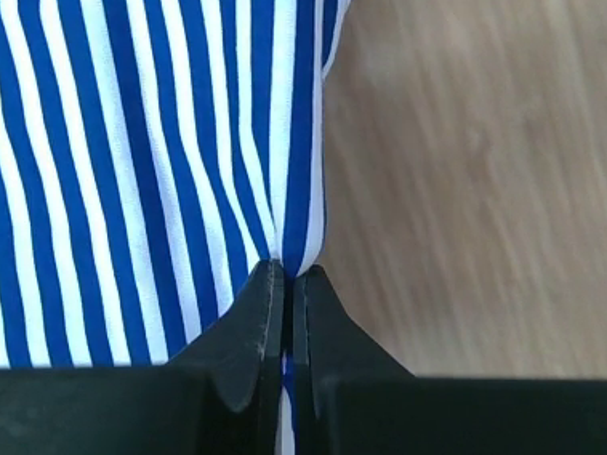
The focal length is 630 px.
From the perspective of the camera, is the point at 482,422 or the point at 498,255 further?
the point at 498,255

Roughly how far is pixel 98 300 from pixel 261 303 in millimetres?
85

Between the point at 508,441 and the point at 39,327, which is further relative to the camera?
the point at 39,327

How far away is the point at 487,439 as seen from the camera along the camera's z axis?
0.033m

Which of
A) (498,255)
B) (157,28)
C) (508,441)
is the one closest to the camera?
(508,441)

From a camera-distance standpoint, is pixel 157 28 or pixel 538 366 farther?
pixel 538 366

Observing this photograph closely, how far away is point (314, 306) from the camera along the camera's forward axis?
0.358 ft

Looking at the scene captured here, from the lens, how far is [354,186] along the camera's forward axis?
7.16 inches

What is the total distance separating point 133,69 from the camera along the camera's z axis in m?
0.163

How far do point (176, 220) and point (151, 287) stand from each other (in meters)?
0.021

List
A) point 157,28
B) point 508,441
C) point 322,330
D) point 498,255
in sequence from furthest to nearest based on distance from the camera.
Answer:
1. point 498,255
2. point 157,28
3. point 322,330
4. point 508,441

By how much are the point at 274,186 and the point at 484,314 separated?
82 mm

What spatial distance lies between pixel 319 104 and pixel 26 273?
3.94 inches

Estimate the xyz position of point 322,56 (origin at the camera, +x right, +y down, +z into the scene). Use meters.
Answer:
(0.005, -0.040, 0.146)

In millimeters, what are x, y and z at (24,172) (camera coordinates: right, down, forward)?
(-78, -15, 174)

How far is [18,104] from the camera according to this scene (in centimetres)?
16.9

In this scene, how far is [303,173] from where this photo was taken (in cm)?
14.0

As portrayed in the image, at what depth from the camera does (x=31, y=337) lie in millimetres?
184

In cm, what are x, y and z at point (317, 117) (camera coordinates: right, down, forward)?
(0.3, -2.5, 14.3)

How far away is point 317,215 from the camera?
5.63 inches

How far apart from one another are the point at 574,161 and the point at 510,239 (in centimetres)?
2.8

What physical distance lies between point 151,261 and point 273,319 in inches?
3.14

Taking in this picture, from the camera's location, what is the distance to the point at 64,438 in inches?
1.28
